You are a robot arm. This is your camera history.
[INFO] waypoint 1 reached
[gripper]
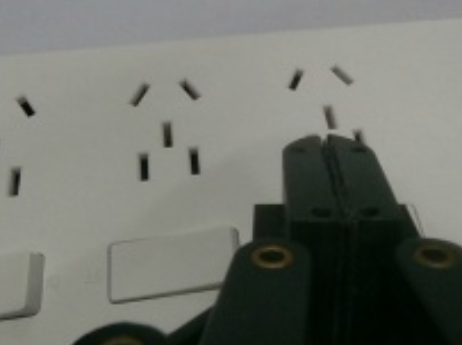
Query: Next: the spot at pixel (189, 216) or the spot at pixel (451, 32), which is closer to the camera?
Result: the spot at pixel (189, 216)
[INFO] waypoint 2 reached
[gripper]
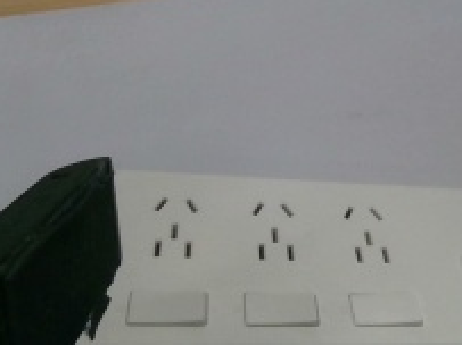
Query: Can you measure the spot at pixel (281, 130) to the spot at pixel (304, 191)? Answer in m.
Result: roughly 0.073 m
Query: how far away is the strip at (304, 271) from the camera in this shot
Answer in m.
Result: roughly 0.211 m
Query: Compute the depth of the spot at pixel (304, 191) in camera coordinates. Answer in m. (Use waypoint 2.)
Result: roughly 0.240 m
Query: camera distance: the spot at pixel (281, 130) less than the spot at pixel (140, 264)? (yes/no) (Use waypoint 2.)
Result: no
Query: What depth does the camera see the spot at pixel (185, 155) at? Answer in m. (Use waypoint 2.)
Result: roughly 0.282 m
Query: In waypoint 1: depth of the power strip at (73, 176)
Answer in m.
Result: roughly 0.127 m
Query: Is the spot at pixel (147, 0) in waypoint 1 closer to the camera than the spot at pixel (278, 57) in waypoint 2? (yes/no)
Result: yes
